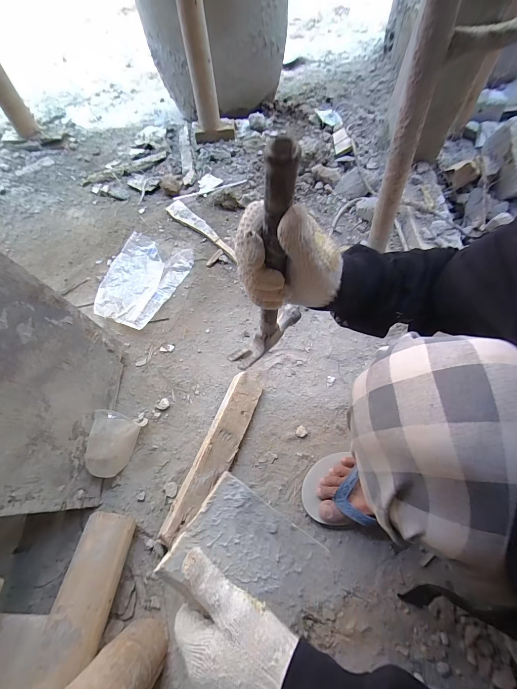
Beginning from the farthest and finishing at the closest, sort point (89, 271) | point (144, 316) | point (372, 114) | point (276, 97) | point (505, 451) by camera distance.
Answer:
point (276, 97), point (372, 114), point (89, 271), point (144, 316), point (505, 451)

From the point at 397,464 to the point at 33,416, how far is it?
448mm

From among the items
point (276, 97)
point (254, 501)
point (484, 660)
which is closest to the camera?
point (254, 501)

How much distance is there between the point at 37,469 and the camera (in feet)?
1.323

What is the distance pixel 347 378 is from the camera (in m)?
0.601

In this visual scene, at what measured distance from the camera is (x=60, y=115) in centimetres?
130.0

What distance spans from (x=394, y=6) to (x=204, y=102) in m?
0.870

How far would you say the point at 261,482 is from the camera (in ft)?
1.687

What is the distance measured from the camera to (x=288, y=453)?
1.762 feet

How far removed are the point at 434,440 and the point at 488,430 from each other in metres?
0.025

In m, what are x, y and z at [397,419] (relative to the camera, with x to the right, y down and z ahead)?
(0.082, 0.044, 0.177)

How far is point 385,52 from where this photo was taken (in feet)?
3.967

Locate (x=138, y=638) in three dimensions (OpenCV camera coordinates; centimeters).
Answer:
(-15.0, 36.7, 37.6)

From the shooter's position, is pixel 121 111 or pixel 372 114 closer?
pixel 372 114

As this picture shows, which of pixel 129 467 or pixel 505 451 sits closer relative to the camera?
pixel 505 451

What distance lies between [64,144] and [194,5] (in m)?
0.598

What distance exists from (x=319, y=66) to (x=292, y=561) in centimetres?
173.0

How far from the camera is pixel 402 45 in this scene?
1060mm

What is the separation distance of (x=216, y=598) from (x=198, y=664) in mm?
42

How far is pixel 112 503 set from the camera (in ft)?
1.662

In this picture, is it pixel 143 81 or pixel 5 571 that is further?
pixel 143 81

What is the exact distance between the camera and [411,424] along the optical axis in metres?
0.168

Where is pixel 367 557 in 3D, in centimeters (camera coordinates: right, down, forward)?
(16.8, 32.8, 46.3)
